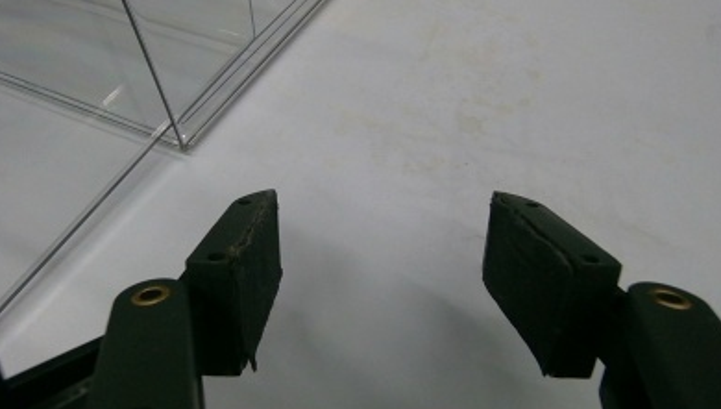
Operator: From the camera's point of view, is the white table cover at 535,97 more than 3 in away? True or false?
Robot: true
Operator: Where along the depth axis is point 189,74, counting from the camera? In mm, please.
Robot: I'd estimate 173 mm.
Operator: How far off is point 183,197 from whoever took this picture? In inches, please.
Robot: About 5 in from the camera.
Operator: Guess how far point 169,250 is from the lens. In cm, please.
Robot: About 12 cm.
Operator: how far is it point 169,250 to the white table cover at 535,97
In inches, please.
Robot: Just about 6 in.
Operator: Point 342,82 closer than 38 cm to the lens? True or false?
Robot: true
